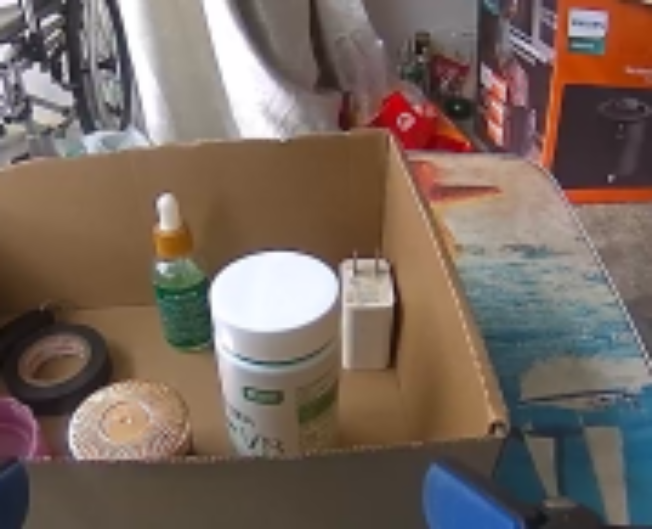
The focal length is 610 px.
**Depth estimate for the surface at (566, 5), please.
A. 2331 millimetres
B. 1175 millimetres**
B.

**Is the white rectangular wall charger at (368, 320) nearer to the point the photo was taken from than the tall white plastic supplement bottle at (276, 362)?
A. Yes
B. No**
B.

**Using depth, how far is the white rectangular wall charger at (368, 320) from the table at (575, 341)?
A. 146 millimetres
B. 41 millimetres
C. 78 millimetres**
A.

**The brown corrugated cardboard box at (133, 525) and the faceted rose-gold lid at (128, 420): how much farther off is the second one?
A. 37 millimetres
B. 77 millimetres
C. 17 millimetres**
B.

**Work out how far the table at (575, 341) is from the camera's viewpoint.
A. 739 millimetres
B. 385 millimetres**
B.

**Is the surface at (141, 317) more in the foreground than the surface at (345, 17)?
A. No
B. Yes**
B.

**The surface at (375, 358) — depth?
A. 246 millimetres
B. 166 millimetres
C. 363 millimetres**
C.

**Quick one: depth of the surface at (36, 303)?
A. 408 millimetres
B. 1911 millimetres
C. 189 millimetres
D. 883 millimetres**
A.

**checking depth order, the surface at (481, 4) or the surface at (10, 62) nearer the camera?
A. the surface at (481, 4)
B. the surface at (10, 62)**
B.

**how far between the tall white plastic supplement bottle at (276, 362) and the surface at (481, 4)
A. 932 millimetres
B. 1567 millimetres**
B.

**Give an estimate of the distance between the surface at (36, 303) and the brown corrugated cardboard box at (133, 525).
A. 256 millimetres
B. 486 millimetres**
A.

